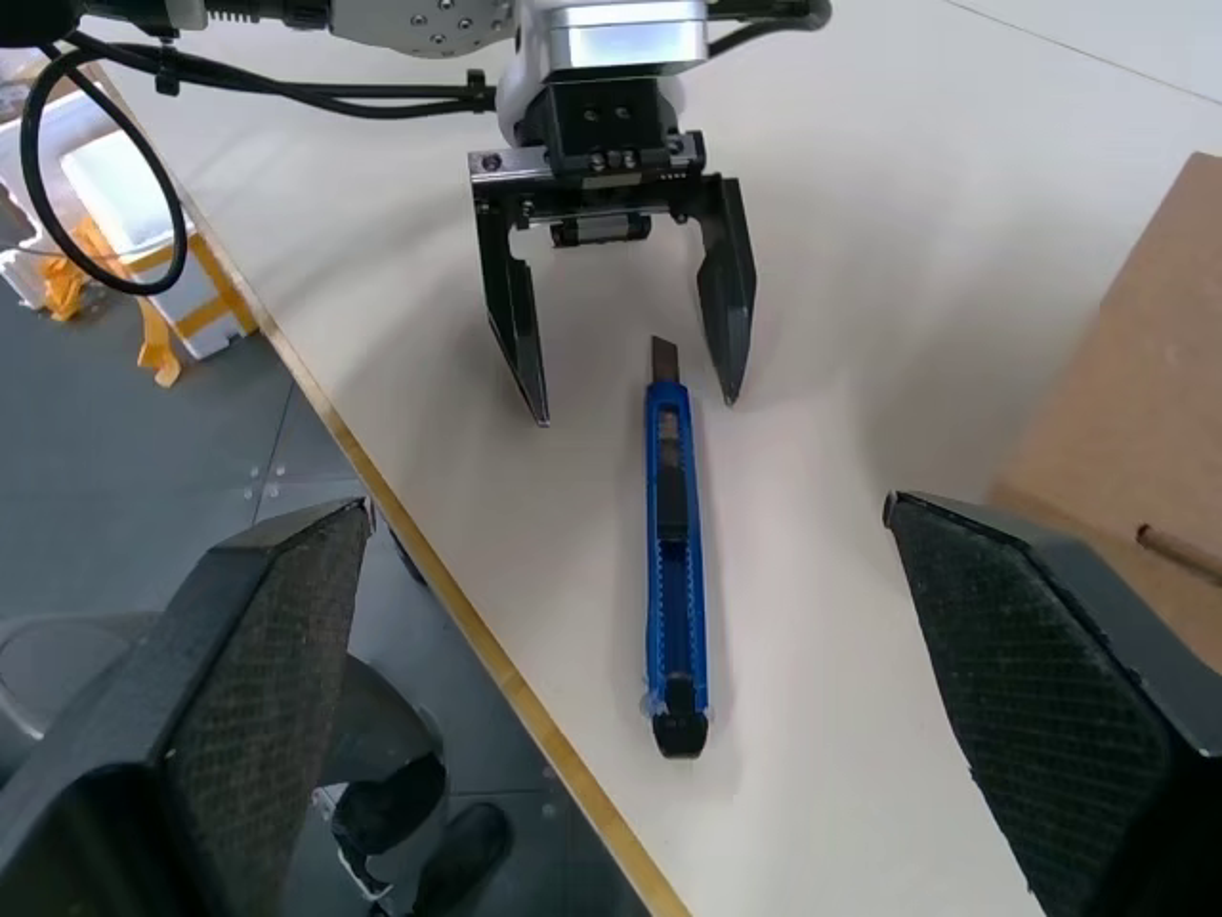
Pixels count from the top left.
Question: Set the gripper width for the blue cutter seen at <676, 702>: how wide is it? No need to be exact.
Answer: 14 millimeters.

